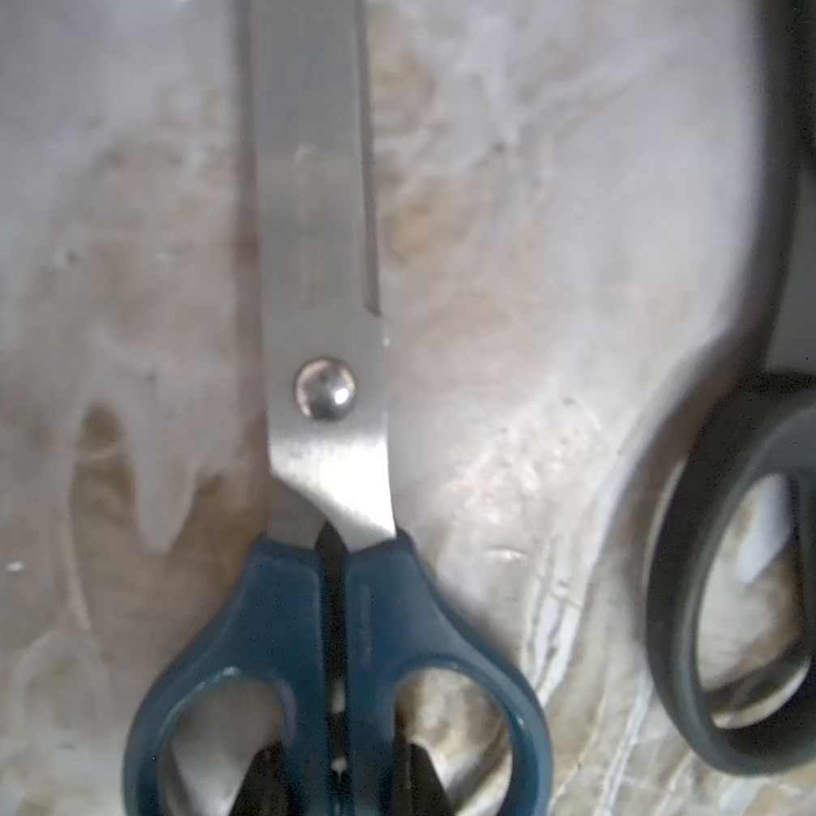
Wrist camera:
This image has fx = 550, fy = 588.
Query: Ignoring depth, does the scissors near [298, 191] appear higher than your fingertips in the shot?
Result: yes
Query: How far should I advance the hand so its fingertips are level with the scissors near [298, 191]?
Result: 0.2 in
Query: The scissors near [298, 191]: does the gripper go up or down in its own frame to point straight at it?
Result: up
